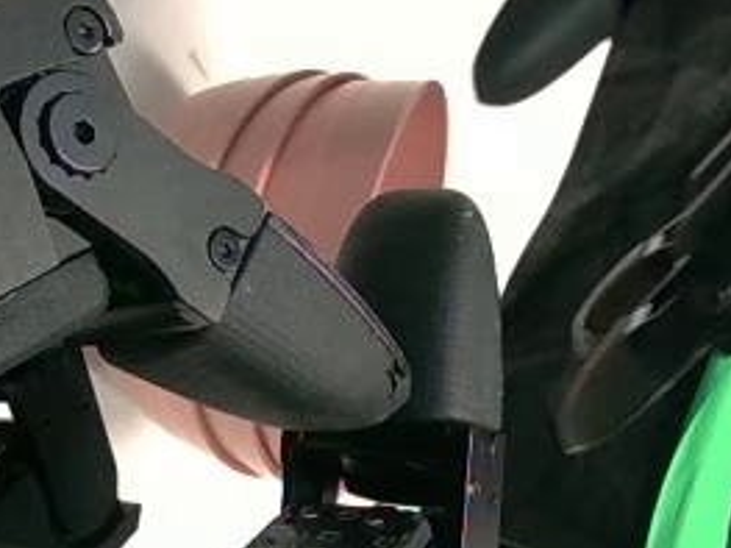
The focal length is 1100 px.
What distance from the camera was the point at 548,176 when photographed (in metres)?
0.726

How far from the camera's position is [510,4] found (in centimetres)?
27.2

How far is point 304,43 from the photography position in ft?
1.393

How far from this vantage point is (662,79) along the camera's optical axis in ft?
3.392

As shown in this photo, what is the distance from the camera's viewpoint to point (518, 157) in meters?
0.670

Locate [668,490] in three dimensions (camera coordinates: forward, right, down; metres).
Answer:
(0.928, 0.259, 0.186)

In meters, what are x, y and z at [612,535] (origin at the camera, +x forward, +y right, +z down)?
(0.948, 0.217, 0.230)

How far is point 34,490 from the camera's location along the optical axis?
0.129 m

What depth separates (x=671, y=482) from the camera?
3.043 ft

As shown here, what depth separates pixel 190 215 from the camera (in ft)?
0.321

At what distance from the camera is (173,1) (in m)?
0.348

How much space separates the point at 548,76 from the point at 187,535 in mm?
223

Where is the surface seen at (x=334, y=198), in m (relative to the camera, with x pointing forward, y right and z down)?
(0.301, -0.008, -0.020)
